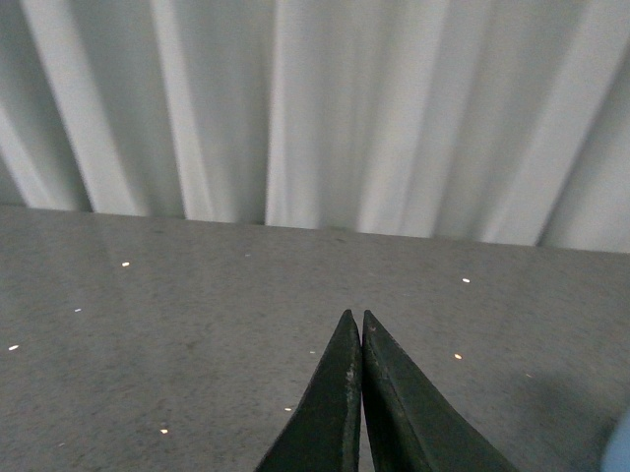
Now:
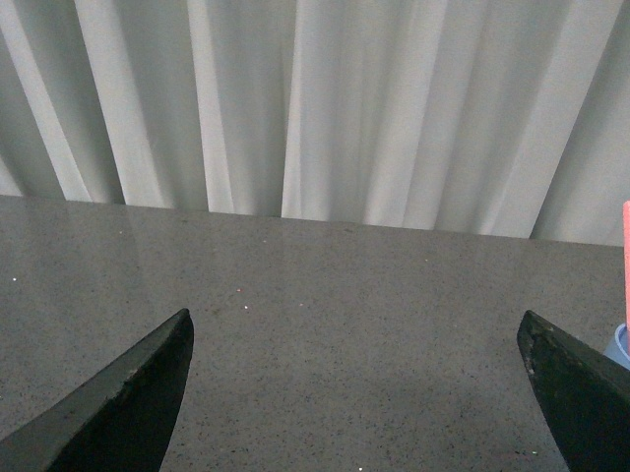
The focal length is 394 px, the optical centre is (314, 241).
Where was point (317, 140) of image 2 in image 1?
[303, 143]
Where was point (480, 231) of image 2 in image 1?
[483, 239]
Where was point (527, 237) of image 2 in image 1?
[533, 245]
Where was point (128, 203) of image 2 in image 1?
[96, 210]
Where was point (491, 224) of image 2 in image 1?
[495, 231]
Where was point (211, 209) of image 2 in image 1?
[188, 217]
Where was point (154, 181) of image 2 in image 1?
[123, 188]
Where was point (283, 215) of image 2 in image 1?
[268, 223]
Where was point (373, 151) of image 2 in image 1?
[366, 155]
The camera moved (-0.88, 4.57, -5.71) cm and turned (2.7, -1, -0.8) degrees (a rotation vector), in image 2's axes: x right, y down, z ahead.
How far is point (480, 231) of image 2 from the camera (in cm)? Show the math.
Same point in image 1: (483, 239)
Lens distortion: small
With the camera's turn undone = (483, 239) rotated by (-2.7, 1, 0.8) degrees = (491, 260)
Parallax in y = 260 - 231 = 29 px
Pixels from centre = 260 - 241 = 19 px
Depth = (focal length · move down - pixels from centre · move ahead) / parallax = (394 · 4.57 - 19 · (-5.71)) / 29 = (1800.58 - (-108.49)) / 29 = 1909.07 / 29 = 65.8 cm
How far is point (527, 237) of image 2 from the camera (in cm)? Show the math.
Same point in image 1: (533, 245)
Lens distortion: small
With the camera's turn undone = (533, 245) rotated by (-2.7, 1, 0.8) degrees = (542, 267)
Parallax in y = 267 - 237 = 30 px
Pixels from centre = 267 - 241 = 26 px
Depth = (focal length · move down - pixels from centre · move ahead) / parallax = (394 · 4.57 - 26 · (-5.71)) / 30 = (1800.58 - (-148.46)) / 30 = 1949.04 / 30 = 65.0 cm
